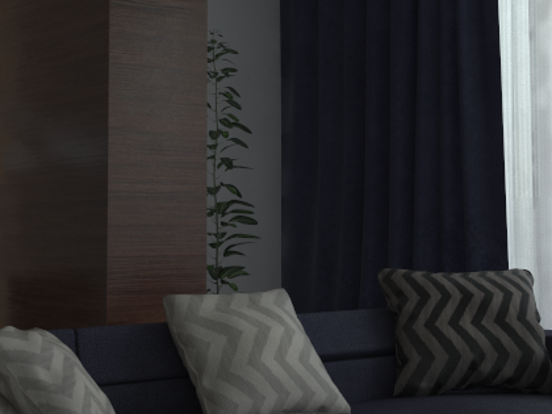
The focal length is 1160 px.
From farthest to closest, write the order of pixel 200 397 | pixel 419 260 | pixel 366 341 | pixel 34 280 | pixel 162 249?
pixel 419 260, pixel 34 280, pixel 162 249, pixel 366 341, pixel 200 397

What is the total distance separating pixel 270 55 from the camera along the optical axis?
6.32 metres

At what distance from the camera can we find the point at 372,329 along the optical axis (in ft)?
13.4

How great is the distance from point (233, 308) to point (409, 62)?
2.36 meters

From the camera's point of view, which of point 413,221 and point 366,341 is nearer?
point 366,341

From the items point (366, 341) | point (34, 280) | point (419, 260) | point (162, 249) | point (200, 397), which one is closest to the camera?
point (200, 397)

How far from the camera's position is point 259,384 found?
3.40 metres

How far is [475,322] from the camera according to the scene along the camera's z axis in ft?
13.2

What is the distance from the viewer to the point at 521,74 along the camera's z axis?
508 cm

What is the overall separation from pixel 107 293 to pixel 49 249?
1.69 ft

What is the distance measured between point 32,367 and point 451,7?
3092 mm

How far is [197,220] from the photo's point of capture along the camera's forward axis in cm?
478

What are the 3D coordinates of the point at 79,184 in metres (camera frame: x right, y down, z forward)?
(-0.78, -0.09, 4.72)

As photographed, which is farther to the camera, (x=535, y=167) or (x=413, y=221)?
(x=413, y=221)

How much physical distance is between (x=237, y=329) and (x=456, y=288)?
97 centimetres

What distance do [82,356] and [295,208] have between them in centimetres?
294

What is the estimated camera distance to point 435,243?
542 centimetres

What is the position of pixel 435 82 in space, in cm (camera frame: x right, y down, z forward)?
(75, -59, 541)

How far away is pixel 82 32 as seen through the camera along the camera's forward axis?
15.5 feet

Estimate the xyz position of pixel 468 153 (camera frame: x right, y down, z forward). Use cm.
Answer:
(87, -24, 520)

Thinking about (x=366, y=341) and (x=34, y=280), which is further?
(x=34, y=280)

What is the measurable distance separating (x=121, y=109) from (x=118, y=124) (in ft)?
0.19

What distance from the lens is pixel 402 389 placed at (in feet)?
13.0
